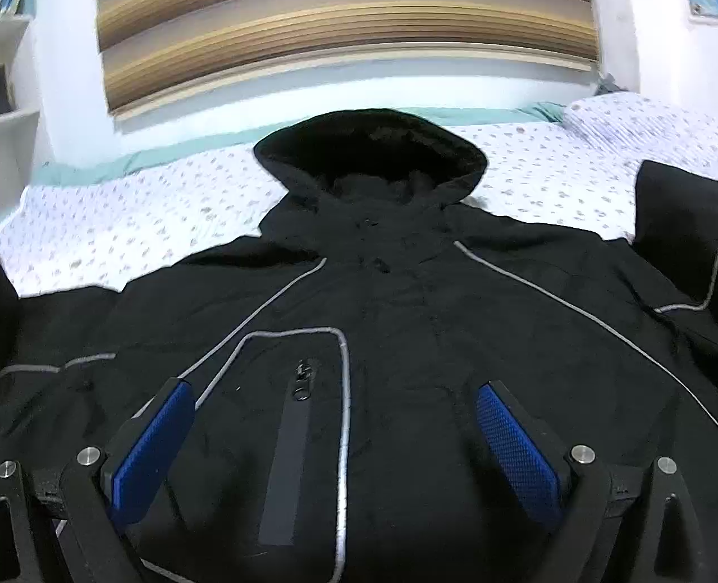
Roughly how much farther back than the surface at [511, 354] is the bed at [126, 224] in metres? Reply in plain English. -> Approximately 0.286 metres.
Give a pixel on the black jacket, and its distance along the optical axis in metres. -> [394, 336], 0.216 metres
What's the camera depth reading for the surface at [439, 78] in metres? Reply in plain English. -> About 0.742 metres.
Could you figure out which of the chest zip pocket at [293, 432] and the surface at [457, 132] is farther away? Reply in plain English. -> Looks like the surface at [457, 132].
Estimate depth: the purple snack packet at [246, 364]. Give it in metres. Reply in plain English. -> I don't see any purple snack packet in this image.
